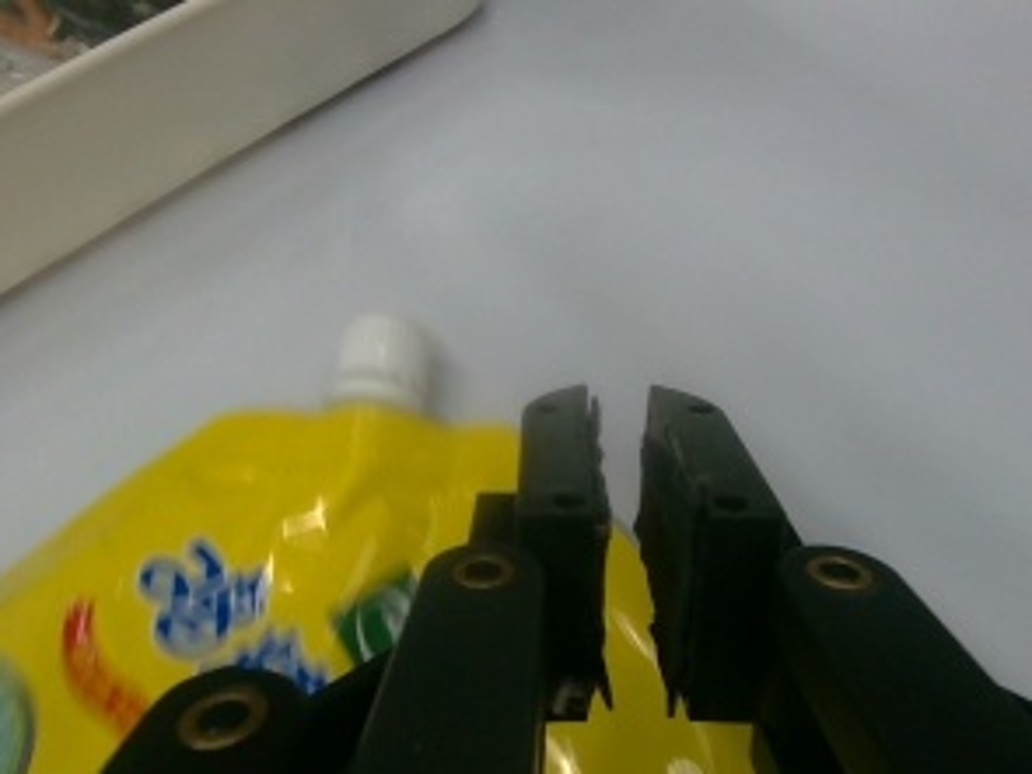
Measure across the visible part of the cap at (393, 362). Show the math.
True size ≈ 2.3 cm
Edges: (337, 355), (441, 369)
Size in pixels = √((441 − 337)² + (369 − 355)²) = 105 px
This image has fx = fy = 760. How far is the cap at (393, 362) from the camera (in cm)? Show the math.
Distance from the camera = focal length × true size / size in pixels = 760 × 2.3 / 105 = 16.6 cm
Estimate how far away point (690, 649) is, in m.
0.077
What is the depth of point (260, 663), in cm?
13.0
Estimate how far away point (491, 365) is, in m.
0.175
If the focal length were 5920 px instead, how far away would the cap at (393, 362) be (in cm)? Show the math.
Distance from the camera = focal length × true size / size in pixels = 5920 × 2.3 / 105 = 129.7 cm
